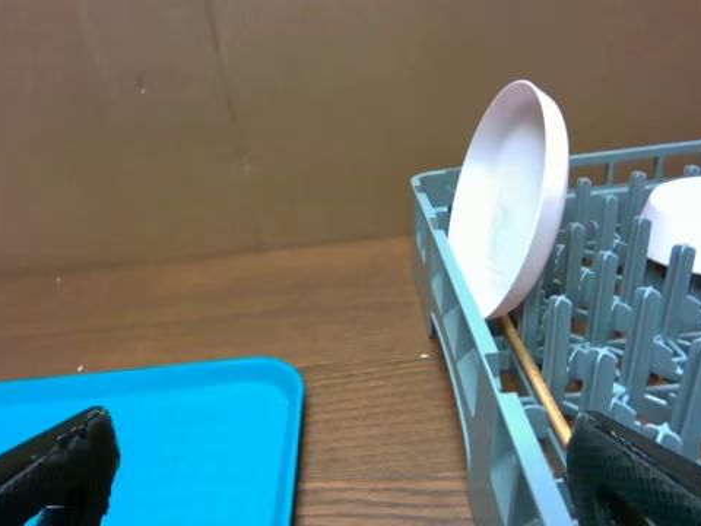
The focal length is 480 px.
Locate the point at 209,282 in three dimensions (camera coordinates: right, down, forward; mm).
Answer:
(-175, 24, 583)

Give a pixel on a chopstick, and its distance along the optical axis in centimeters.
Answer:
(535, 386), 31.5 centimeters

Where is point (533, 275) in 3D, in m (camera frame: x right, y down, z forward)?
(0.116, 0.008, 0.302)

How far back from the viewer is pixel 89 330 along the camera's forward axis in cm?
51.0

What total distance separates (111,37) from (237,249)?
291 mm

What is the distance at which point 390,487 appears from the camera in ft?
0.964

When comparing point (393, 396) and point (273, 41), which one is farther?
point (273, 41)

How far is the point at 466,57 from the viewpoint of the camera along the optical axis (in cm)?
53.7

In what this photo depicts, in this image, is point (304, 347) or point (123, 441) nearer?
point (123, 441)

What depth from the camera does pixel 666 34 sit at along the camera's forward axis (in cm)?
52.5

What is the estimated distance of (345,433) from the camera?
0.337 metres

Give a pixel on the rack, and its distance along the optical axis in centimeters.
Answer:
[491, 395], 21.7 centimeters

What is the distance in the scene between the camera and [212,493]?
301mm

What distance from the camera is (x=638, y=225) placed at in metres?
0.371

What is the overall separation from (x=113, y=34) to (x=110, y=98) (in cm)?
7.3

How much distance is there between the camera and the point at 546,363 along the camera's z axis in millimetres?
311

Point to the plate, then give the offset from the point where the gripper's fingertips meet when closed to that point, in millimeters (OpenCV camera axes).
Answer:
(508, 197), offset (130, -87, 290)

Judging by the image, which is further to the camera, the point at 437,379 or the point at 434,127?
the point at 434,127

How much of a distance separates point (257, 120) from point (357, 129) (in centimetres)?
12.1

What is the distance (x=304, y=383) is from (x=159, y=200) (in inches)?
14.63
